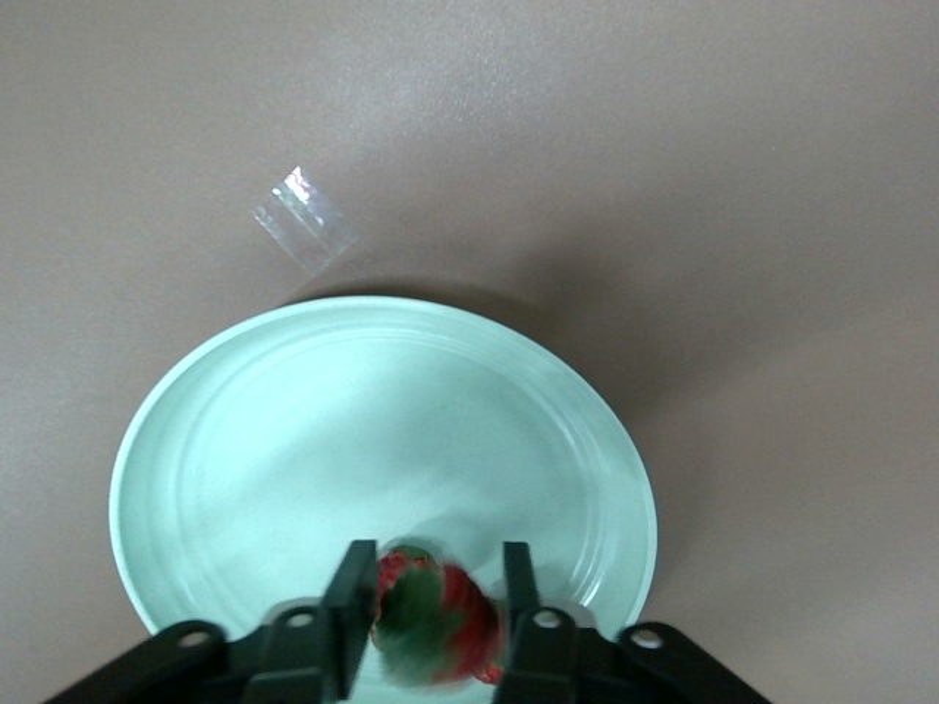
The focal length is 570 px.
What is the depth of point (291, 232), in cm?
19.5
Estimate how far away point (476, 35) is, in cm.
17.5
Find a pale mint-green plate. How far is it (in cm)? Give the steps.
Position in the image: (333, 421)
Opposite edges: (116, 467), (641, 465)
Apparent span = √((641 - 116)² + (467 - 465)²) = 525 px
True span ≈ 18.3 cm
Distance = focal length × true span / apparent span = 570 × 18.3 / 525 = 19.9 cm
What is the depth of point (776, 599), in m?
0.246
